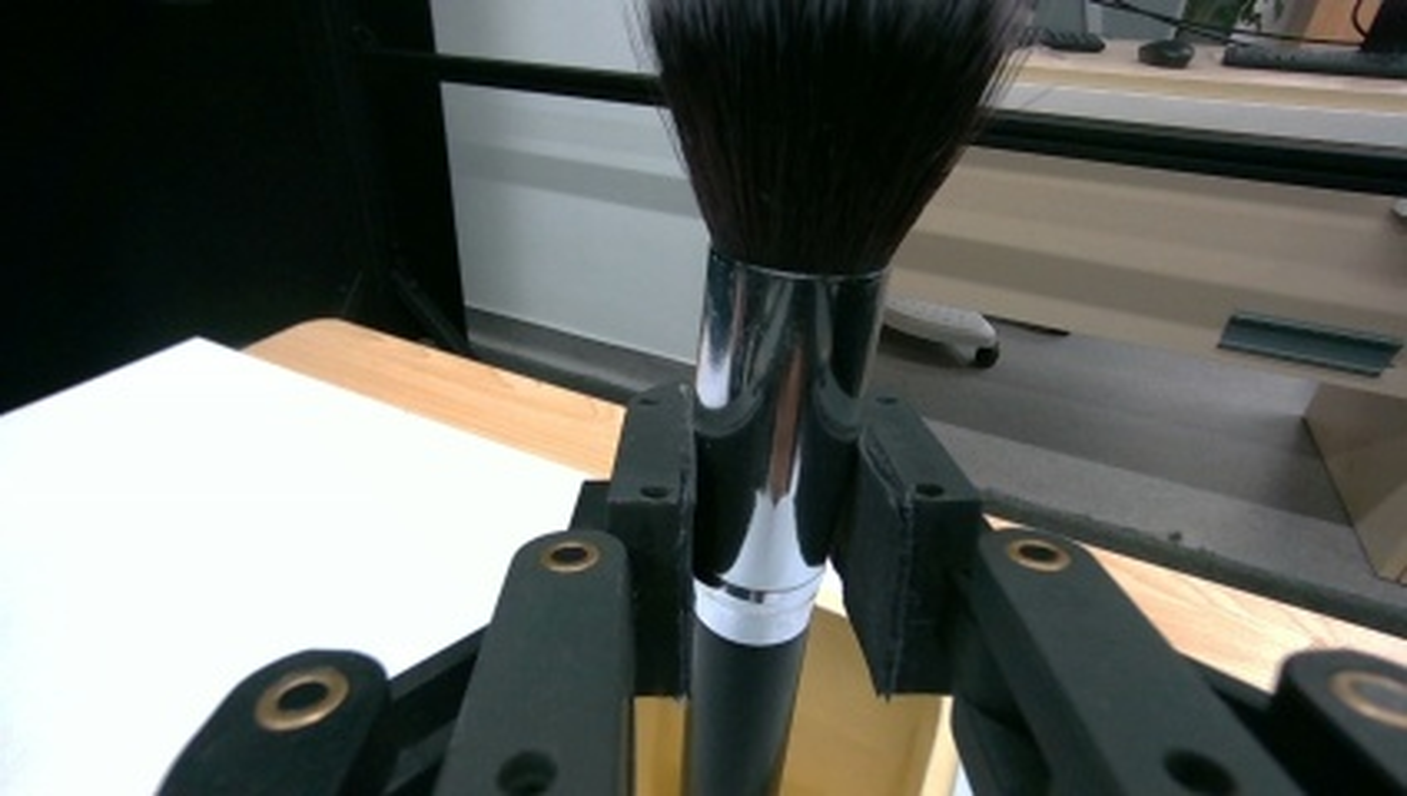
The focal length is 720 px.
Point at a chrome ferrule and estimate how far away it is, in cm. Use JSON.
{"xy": [788, 336], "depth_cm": 7.6}
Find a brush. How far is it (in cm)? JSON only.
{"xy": [827, 91], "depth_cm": 6.2}
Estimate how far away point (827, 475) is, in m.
0.09
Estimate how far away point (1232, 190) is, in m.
1.06
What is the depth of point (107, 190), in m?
1.15
